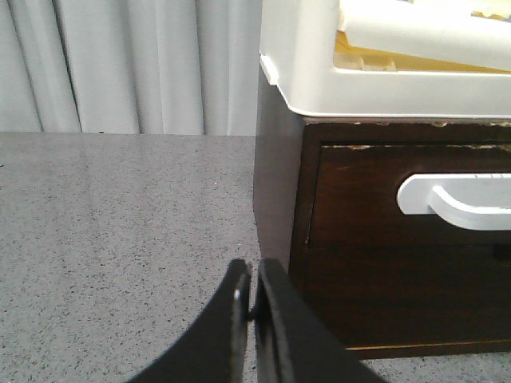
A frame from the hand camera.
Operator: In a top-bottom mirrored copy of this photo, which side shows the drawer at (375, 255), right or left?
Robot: right
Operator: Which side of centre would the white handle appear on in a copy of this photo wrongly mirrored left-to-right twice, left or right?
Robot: right
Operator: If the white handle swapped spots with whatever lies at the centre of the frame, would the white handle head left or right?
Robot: left
